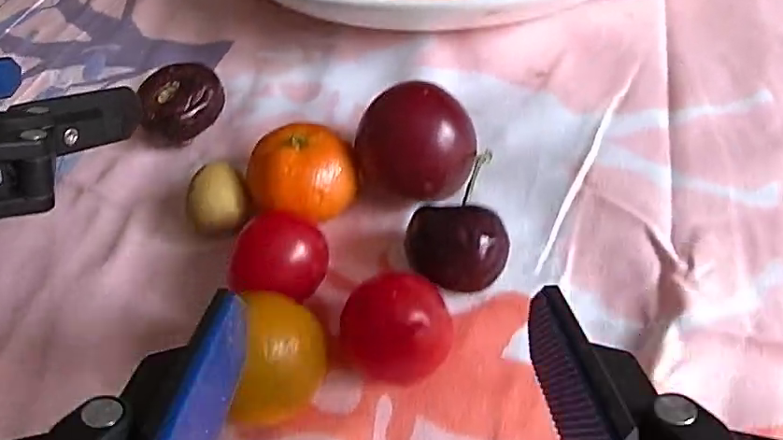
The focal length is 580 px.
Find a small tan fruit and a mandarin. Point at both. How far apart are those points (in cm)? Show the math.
Small tan fruit: at (217, 198), depth: about 18.7 cm
Mandarin: at (302, 171), depth: about 18.0 cm
Difference in the image plane: about 3.2 cm
Depth difference = 18.7 - 18.0 = 0.7 cm
Total distance = sqrt(difference in the image plane^2 + depth difference^2) = sqrt(3.2^2 + 0.7^2) = 3.3 cm
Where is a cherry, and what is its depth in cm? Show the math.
Location: (457, 247)
Edges: (446, 205), (502, 270)
Span in the image = sqrt((502 - 446)^2 + (270 - 205)^2) = 86 px
Actual span: about 2.5 cm
Distance from the camera = focal length * actual span / span in the image = 580 * 2.5 / 86 = 16.9 cm
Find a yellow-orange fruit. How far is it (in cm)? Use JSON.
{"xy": [277, 356], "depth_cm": 13.3}
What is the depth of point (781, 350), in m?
0.135
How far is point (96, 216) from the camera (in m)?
0.213
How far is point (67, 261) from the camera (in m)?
0.198
